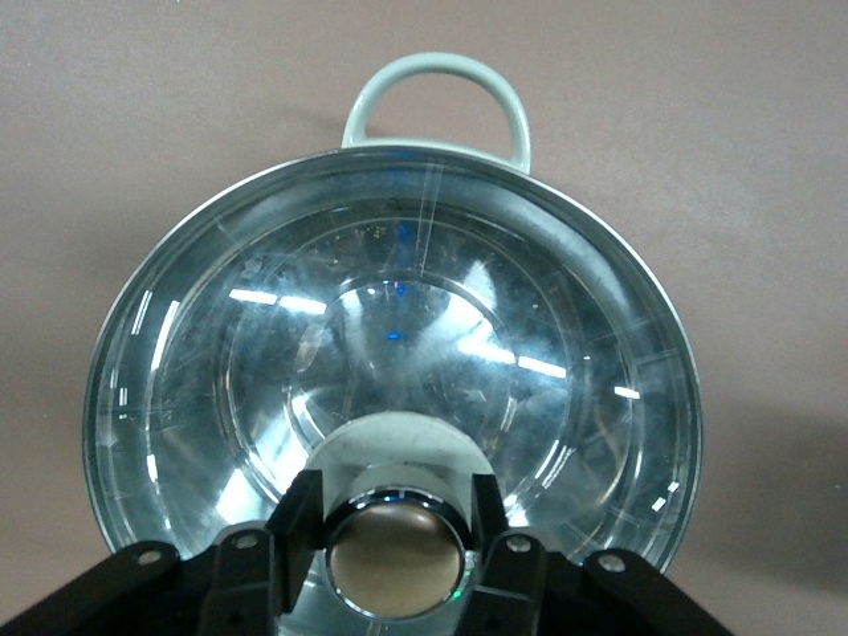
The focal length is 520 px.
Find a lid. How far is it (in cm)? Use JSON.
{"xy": [398, 333], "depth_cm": 23.0}
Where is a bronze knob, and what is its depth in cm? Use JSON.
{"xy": [395, 558], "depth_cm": 15.0}
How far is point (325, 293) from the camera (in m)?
0.224
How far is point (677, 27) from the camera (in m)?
0.294
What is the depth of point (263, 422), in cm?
23.4
